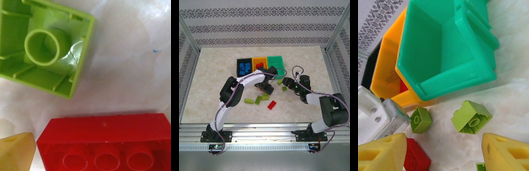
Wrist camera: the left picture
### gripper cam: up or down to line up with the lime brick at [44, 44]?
up

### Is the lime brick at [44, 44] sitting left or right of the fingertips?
left

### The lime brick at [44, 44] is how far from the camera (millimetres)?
approx. 66 mm

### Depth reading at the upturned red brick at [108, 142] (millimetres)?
approx. 65 mm

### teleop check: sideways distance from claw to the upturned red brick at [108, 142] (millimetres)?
4 mm to the right

